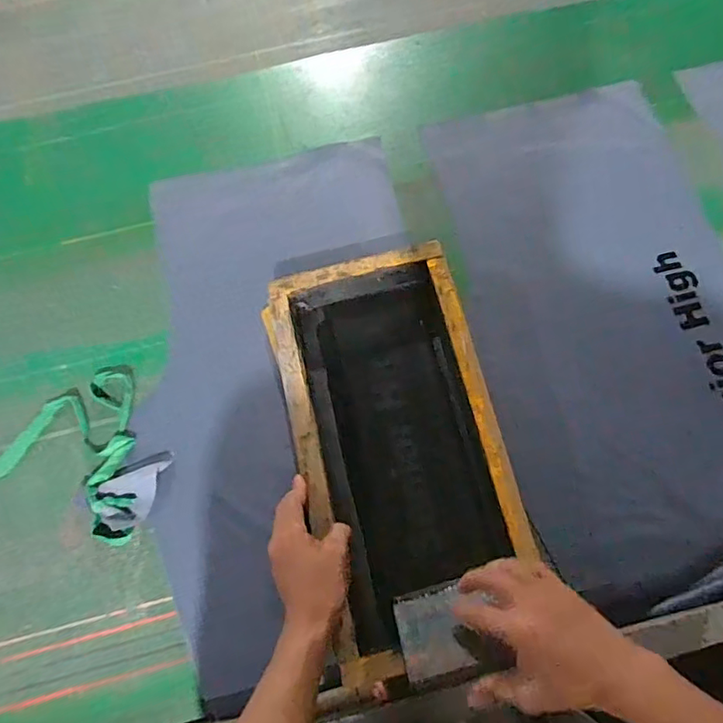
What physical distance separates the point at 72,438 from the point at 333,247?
1.271ft

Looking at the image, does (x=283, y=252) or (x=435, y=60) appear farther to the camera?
(x=435, y=60)

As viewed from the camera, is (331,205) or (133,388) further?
(331,205)

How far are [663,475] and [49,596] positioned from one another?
68.7 cm

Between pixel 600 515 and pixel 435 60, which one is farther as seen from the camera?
pixel 435 60

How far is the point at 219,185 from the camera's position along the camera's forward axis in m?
0.80

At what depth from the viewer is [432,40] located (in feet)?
2.91

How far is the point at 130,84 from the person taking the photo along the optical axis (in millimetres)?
903

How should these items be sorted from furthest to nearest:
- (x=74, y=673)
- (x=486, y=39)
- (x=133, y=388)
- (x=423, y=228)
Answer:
(x=486, y=39)
(x=423, y=228)
(x=133, y=388)
(x=74, y=673)

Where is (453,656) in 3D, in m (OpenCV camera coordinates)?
(0.083, 0.265, 0.482)

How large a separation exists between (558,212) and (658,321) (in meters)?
0.20

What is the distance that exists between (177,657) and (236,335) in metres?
0.35

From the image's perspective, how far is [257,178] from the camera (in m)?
0.80

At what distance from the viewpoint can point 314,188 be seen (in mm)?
789

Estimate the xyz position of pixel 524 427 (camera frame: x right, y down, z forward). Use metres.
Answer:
(0.191, 0.077, 0.638)

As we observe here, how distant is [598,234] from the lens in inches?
28.78

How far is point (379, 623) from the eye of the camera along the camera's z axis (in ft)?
1.82

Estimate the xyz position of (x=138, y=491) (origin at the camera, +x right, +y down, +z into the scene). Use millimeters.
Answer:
(-246, 146, 636)

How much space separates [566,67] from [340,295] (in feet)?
1.71

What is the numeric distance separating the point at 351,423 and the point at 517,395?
0.661 ft

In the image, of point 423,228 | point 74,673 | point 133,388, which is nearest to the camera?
point 74,673

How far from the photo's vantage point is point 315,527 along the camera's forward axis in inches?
22.07

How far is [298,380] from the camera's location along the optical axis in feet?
2.05
